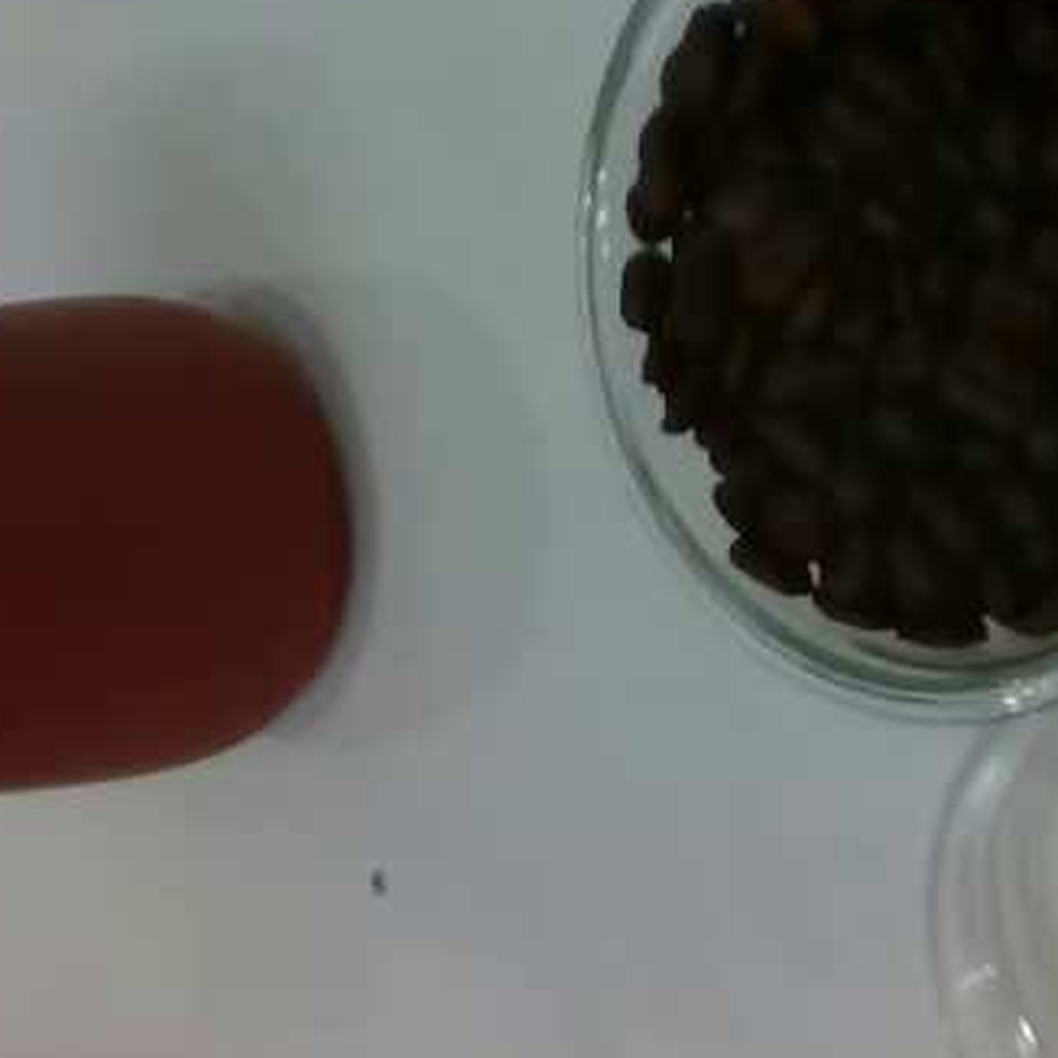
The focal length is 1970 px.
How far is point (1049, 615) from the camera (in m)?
0.184
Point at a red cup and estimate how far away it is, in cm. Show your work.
Position in the image: (47, 527)
Opposite edges: (14, 305), (74, 782)
Size in the image = √((74 - 14)² + (782 - 305)²) = 481 px
Real size ≈ 8.7 cm
Distance from the camera = focal length · real size / size in the image = 1970 · 8.7 / 481 = 35.6 cm
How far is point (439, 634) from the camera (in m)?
0.362
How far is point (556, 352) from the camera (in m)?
0.335
